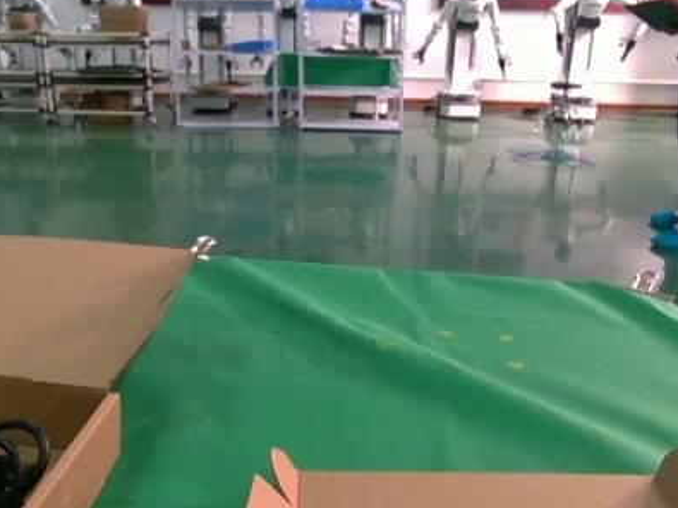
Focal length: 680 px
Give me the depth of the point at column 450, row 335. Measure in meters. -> roughly 0.68 m
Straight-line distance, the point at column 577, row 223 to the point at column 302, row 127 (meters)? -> roughly 2.29 m
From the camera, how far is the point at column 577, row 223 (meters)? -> roughly 3.48 m
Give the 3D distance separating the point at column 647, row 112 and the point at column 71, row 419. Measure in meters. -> roughly 6.06 m
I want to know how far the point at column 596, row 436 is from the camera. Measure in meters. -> roughly 0.52 m
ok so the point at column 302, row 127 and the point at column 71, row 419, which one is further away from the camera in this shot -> the point at column 302, row 127
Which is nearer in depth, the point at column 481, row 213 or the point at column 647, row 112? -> the point at column 481, row 213
